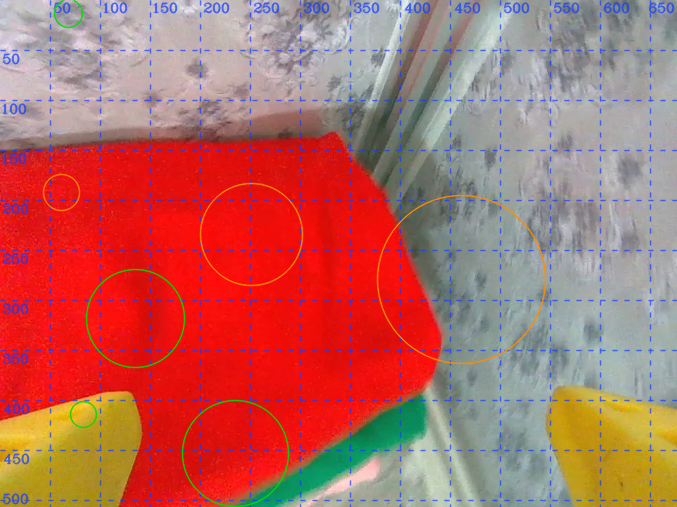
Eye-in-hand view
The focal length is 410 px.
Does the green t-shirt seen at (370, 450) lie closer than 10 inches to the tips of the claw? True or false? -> True.
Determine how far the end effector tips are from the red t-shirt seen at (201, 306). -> 5.6 inches.
